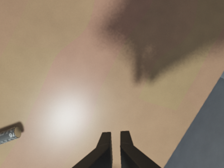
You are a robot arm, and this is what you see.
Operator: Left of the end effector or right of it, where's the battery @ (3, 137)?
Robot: Left
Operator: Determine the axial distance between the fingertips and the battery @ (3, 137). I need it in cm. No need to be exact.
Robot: 5 cm
